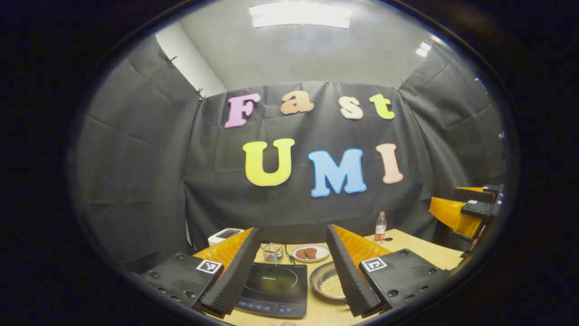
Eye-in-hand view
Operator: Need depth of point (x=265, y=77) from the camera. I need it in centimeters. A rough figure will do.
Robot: 225 centimeters
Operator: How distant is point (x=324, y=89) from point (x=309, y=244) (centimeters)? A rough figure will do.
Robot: 133 centimeters
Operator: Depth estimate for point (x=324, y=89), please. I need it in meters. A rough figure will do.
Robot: 1.06 meters
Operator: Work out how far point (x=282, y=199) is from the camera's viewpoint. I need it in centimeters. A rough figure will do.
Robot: 89 centimeters
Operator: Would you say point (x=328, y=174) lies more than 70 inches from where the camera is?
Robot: no
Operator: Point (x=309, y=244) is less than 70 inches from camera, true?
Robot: yes
